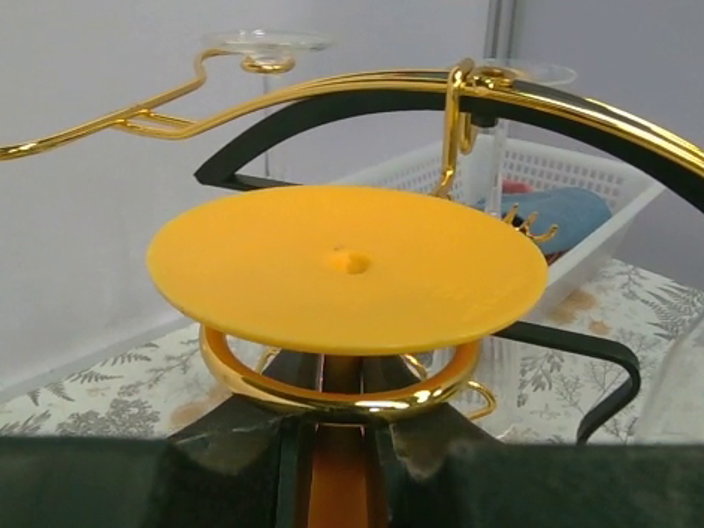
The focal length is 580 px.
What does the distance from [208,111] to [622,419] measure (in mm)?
442

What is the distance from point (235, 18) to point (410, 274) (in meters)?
0.487

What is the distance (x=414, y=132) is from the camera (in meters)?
0.744

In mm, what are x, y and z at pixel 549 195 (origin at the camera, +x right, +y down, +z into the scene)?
(211, -74, 623)

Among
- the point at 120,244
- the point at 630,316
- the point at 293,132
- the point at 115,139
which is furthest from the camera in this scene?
the point at 630,316

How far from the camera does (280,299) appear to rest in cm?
9.5

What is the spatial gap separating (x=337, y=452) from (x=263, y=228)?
4.6 centimetres

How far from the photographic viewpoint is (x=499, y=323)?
3.57 inches

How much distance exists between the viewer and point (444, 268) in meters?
0.107

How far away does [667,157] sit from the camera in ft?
0.527

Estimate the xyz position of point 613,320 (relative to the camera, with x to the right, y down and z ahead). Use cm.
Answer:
(25.9, 5.6, 57.5)

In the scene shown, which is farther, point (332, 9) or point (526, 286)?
point (332, 9)

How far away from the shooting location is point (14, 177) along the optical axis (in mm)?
446

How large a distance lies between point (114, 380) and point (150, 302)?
9.9 cm

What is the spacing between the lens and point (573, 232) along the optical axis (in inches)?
21.95

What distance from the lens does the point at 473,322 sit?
92 millimetres

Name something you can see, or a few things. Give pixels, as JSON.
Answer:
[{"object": "yellow plastic wine glass", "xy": [346, 265]}]

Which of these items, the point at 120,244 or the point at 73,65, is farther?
the point at 120,244
